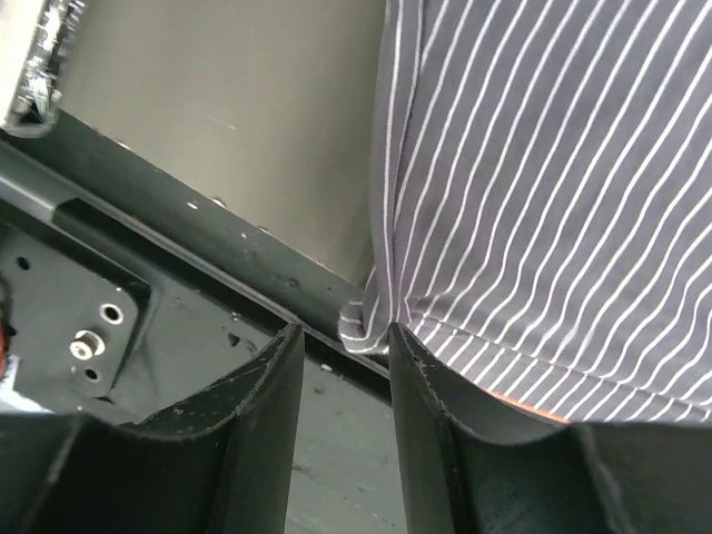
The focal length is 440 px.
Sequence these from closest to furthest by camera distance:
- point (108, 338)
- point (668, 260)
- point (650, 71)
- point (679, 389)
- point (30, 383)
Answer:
point (650, 71), point (668, 260), point (679, 389), point (108, 338), point (30, 383)

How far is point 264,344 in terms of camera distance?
0.184 meters

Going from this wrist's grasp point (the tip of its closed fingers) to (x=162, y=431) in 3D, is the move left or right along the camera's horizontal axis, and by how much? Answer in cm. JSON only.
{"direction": "left", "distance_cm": 2.5}

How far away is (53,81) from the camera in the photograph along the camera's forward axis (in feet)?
0.471

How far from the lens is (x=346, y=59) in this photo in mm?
129

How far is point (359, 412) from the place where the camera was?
0.192 metres

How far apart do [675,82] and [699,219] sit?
0.043 meters

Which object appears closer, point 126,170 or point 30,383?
point 126,170

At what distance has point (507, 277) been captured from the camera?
0.503ft

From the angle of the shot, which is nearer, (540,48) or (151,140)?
(540,48)

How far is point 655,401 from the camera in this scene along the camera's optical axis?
163mm

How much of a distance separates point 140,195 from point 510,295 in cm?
14.6

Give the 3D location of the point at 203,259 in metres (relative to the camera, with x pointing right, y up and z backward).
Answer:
(-0.064, 0.005, -0.181)

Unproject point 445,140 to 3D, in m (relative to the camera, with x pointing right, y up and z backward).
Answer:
(0.028, 0.040, -0.134)

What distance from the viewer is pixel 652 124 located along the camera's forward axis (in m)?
0.123

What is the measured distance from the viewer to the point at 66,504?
31 mm

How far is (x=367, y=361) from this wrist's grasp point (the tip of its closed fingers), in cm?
4.5

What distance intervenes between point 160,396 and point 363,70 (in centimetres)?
16.8

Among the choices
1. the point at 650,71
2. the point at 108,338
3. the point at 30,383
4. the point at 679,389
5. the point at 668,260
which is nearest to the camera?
the point at 650,71

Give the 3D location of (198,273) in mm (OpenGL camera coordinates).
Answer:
(-66, -1, -182)

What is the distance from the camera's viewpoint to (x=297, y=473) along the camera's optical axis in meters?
0.213

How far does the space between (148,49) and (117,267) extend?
0.281 ft

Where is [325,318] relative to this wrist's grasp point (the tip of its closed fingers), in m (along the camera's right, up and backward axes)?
(-0.009, 0.000, -0.033)

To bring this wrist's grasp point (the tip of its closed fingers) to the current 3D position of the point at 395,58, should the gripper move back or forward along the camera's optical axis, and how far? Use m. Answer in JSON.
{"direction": "back", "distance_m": 0.026}

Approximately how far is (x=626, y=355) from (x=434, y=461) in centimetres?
12.4

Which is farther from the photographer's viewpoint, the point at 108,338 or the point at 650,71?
the point at 108,338

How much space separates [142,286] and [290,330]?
84mm
